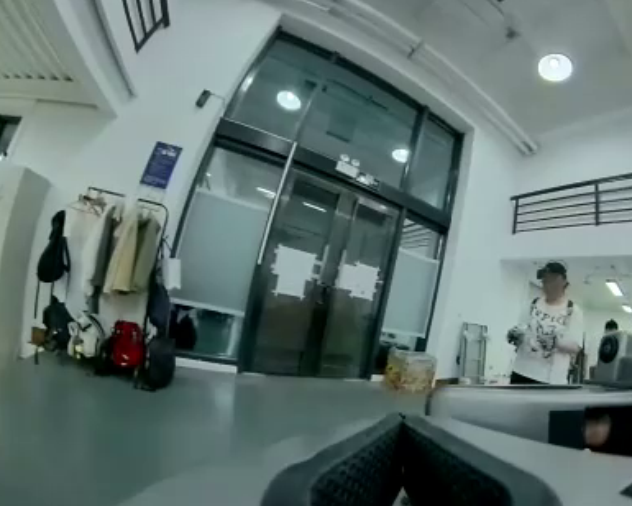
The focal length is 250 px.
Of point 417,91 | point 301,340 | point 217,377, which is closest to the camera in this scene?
point 217,377

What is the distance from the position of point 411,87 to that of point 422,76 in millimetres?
284

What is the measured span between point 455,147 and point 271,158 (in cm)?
332.8

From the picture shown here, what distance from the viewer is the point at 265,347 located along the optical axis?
2.946 meters

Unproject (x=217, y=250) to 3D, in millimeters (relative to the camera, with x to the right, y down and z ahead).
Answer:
(-1120, -44, 2933)

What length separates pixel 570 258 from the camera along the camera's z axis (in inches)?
97.88

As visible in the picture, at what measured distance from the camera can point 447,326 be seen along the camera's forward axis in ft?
10.762

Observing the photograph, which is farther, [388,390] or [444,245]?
[444,245]

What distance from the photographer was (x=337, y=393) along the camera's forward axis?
102.27 inches

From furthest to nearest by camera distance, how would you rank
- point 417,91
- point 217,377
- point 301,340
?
point 417,91 > point 301,340 > point 217,377

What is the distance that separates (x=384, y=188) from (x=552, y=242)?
285.9cm

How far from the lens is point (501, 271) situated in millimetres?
3668

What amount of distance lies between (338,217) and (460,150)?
9.278 feet

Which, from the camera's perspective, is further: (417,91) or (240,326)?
(417,91)

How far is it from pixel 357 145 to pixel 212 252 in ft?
7.843

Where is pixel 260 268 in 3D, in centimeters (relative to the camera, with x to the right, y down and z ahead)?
(-64.6, 17.1, 298.4)

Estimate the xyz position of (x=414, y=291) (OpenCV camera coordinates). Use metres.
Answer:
(1.493, 0.579, 3.583)

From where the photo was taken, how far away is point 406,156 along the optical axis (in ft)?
12.425

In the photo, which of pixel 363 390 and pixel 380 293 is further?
pixel 380 293

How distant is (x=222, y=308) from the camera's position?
2892mm

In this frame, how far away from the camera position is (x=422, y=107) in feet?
12.573

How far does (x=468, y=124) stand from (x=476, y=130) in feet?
0.659

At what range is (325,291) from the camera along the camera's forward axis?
3.185 meters
